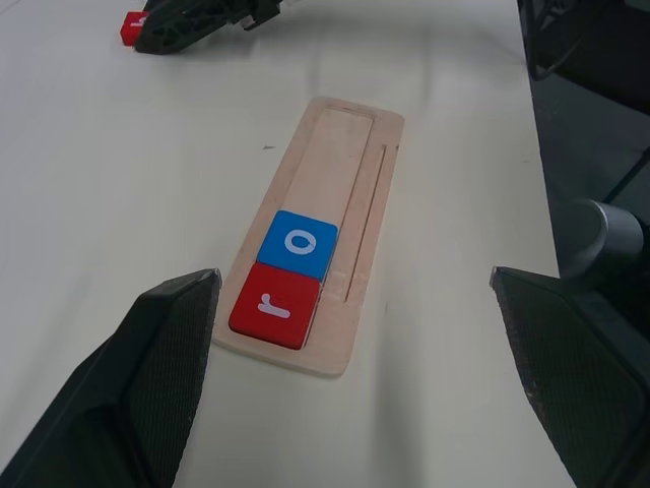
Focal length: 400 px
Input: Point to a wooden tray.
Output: <354, 153>
